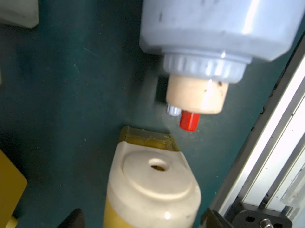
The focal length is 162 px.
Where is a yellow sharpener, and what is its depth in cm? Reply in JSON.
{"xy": [149, 207], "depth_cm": 6.4}
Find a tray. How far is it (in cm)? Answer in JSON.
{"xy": [146, 138], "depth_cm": 12.0}
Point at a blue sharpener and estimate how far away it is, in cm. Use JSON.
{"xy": [216, 26], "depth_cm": 4.4}
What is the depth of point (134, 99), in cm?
13.4
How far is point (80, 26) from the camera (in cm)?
11.6
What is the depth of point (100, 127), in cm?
14.0
